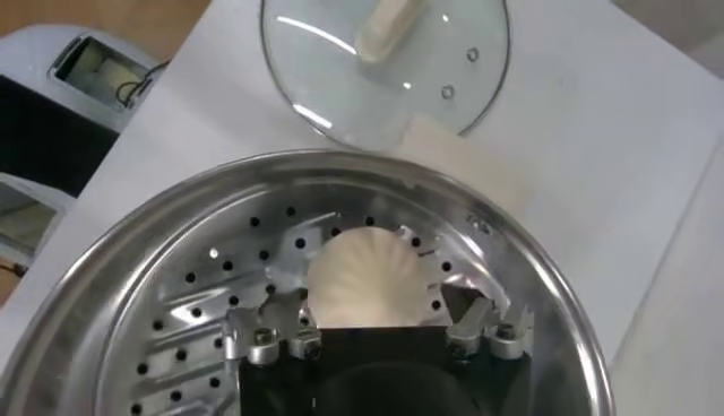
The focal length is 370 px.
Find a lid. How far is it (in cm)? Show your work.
Location: (355, 95)
Opposite edges: (273, 75), (503, 75)
Span in pixels = 503 - 273 = 230 px
Real span ≈ 26.3 cm
Distance = focal length × real span / span in pixels = 370 × 26.3 / 230 = 42.3 cm
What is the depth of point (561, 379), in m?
0.203
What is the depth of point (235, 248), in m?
0.243
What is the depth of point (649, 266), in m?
0.445
